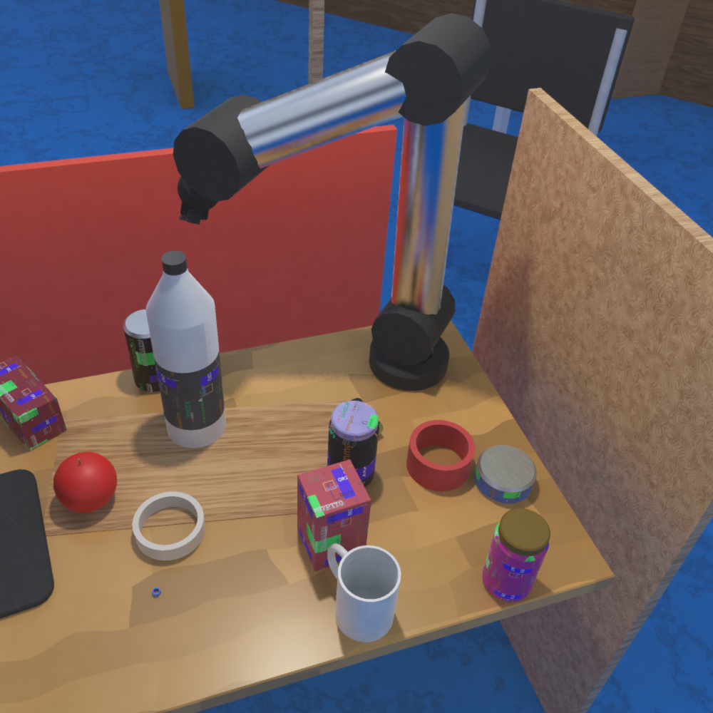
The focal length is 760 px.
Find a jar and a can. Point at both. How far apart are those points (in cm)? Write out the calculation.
Jar: pixel (515, 555), depth ≈ 89.2 cm
Can: pixel (505, 474), depth ≈ 106.5 cm
Difference in the image plane ≈ 7.1 cm
Depth difference = 106.5 - 89.2 = 17.3 cm
Distance = sqrt(difference in the image plane^2 + depth difference^2) = sqrt(7.1^2 + 17.3^2) = 18.7 cm
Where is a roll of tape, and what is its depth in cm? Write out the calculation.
Position in the image: (445, 439)
Edge pixels: (431, 489), (448, 421)
Apparent span = sqrt((448 - 431)^2 + (489 - 421)^2) = 70 px
True span ≈ 10.4 cm
Distance from the camera = focal length * true span / apparent span = 760 * 10.4 / 70 = 112.9 cm
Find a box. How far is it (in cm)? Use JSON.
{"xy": [28, 405], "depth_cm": 106.2}
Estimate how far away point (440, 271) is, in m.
1.107
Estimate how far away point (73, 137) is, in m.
3.025
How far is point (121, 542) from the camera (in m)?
0.993
